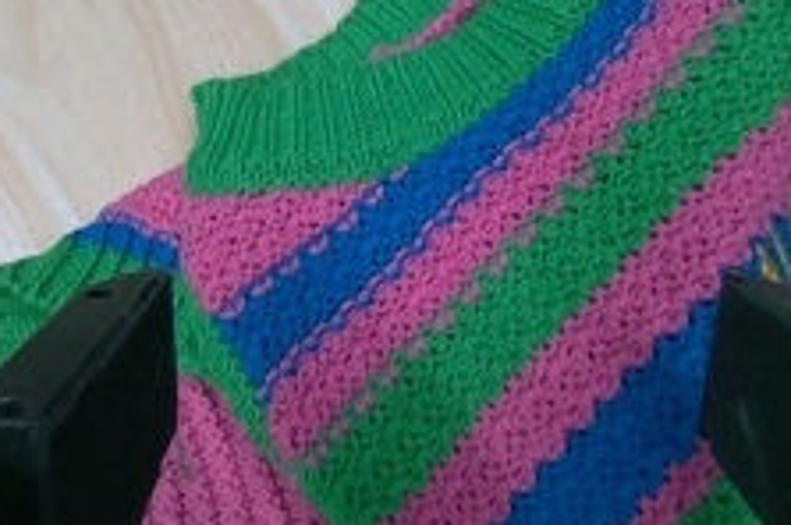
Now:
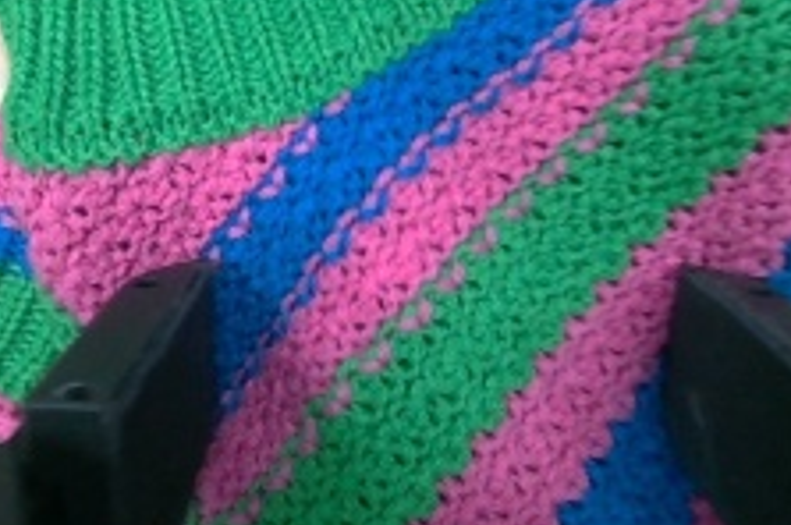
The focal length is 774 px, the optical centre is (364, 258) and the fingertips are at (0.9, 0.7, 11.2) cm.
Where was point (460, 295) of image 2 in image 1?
[477, 304]
